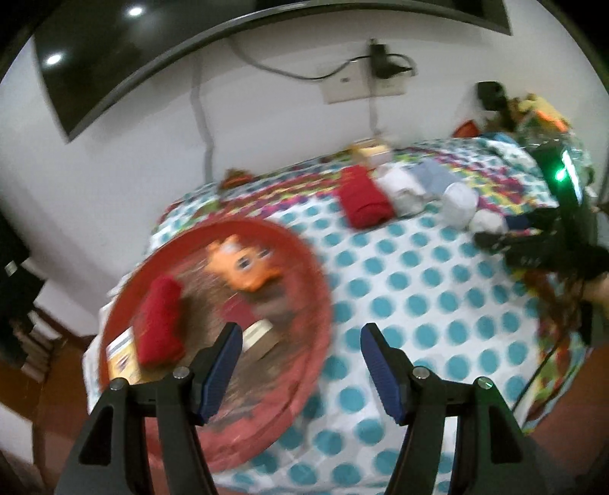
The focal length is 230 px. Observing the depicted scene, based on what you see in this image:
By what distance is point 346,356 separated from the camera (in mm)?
191

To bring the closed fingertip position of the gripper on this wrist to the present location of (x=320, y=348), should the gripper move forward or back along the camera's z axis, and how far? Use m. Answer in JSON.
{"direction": "forward", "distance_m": 0.034}

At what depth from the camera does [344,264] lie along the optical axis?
0.26 meters

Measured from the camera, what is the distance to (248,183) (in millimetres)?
455

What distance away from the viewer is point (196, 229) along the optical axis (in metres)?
0.32

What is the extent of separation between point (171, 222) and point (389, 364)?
1.461 feet

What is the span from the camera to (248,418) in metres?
0.17

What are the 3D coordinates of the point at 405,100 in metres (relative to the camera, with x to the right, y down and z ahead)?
(0.217, -0.335, 0.361)

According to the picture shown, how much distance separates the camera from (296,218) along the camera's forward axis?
336mm

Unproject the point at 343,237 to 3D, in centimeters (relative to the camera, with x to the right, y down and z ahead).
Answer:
(5.3, -3.1, 28.8)

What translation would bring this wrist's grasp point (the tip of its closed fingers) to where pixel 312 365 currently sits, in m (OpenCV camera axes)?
(0.009, 0.039, 0.026)

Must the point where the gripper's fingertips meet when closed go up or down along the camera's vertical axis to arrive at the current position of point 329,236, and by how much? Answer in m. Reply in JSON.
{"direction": "up", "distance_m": 0.068}

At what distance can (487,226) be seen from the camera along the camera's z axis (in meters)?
0.20

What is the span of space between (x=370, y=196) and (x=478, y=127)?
454 millimetres

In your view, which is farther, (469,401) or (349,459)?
(349,459)

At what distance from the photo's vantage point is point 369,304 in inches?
8.64

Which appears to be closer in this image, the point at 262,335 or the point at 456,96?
the point at 262,335

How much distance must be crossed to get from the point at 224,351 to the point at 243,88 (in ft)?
1.44

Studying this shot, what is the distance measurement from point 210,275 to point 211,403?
25.4cm

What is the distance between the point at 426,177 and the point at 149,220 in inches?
24.67

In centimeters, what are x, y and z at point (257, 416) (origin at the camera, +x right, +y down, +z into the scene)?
(-3.8, 13.5, 17.0)

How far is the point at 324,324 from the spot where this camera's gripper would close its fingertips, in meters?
0.05

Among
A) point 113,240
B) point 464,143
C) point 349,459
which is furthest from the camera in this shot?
point 113,240

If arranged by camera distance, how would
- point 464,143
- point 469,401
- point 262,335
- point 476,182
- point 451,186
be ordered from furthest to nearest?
point 464,143
point 476,182
point 451,186
point 262,335
point 469,401

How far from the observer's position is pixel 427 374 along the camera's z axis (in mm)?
69

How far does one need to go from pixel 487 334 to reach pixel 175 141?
0.58m

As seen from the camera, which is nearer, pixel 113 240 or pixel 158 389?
pixel 158 389
